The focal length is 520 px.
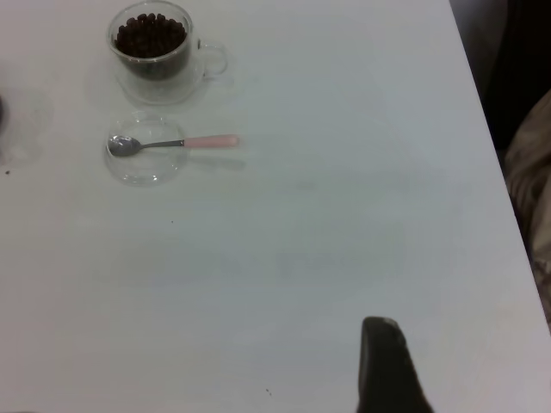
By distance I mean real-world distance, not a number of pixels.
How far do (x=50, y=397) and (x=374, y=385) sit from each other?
420 millimetres

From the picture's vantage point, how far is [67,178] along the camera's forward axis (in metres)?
0.540

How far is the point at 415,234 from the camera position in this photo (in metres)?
0.512

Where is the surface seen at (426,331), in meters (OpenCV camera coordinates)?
(0.138, 0.107, 0.467)

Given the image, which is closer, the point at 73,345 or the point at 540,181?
the point at 73,345

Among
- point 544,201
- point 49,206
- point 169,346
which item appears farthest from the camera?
point 544,201

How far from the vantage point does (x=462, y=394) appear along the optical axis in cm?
44.3

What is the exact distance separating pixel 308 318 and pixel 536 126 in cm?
45.6

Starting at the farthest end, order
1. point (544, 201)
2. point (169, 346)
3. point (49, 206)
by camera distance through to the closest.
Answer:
point (544, 201) → point (49, 206) → point (169, 346)

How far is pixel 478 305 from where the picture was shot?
479mm

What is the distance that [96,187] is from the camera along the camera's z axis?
0.536 meters

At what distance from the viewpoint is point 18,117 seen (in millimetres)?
576

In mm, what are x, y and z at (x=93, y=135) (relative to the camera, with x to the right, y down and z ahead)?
(-190, -81, 565)

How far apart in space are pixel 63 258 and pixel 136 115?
177 mm

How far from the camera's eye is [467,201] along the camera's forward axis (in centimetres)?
53.0

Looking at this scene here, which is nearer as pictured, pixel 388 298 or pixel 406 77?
pixel 388 298

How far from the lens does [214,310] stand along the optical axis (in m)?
0.476

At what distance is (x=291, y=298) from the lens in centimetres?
48.1

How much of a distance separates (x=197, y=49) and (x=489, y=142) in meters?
0.347

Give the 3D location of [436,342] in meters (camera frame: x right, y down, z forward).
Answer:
(0.146, 0.116, 0.463)

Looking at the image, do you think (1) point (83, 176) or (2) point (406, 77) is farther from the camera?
(2) point (406, 77)

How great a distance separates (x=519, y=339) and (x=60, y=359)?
0.400 m

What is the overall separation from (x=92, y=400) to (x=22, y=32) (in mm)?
448
